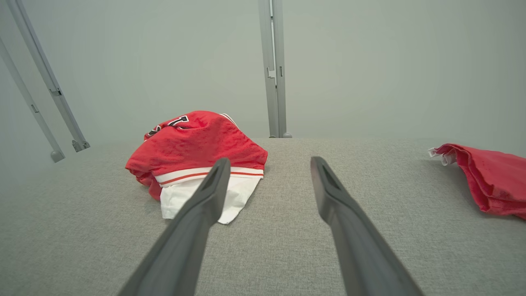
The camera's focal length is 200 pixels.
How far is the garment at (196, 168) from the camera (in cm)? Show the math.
True size ≈ 16.3 cm
Endpoints: (161, 207), (236, 126)
Size in the image = √((236 − 161)² + (207 − 126)²) = 110 px
Distance = focal length × true size / size in the image = 200 × 16.3 / 110 = 29.6 cm
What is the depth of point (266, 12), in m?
0.659
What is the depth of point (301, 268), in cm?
21.0
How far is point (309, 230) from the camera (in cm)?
24.6
